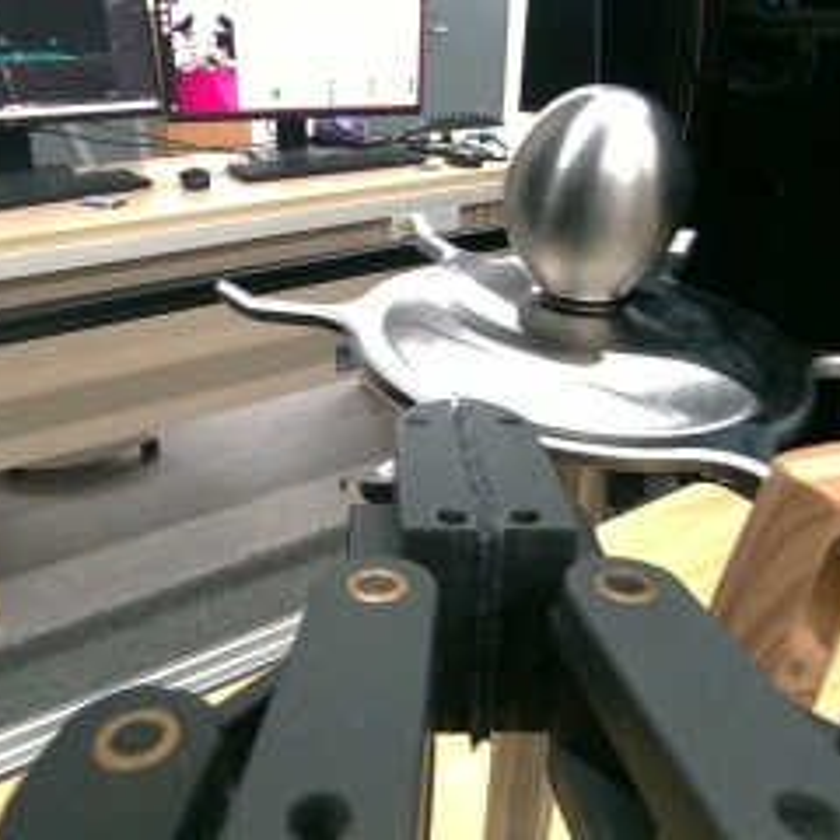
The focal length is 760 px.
width (the ball knob at [596, 197]): 2.9 cm
depth at the ball knob at [596, 197]: 12.3 cm
